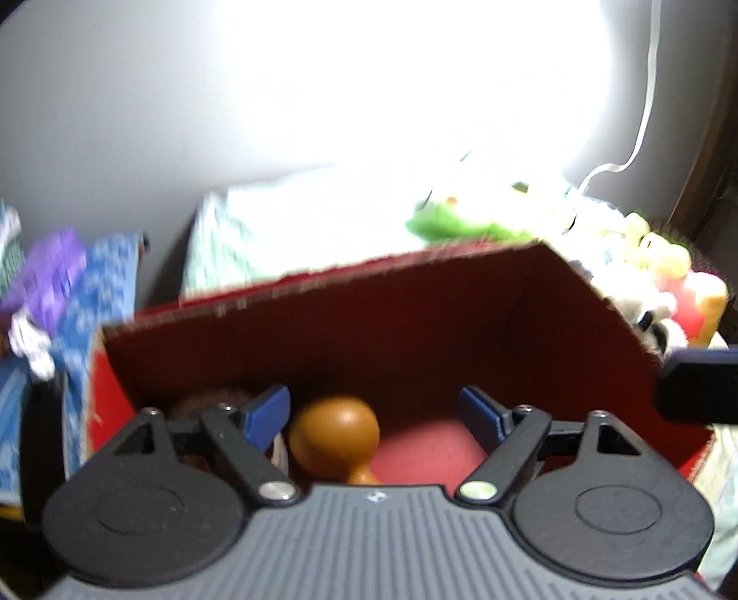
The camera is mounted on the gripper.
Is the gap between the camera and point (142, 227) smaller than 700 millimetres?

yes

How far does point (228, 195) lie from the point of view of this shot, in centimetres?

around 48.9 centimetres

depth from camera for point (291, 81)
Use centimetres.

around 43.9 centimetres

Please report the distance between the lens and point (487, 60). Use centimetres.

around 50.2 centimetres

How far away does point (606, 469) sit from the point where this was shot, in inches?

around 2.3 inches

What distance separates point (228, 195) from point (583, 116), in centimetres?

around 82.0 centimetres

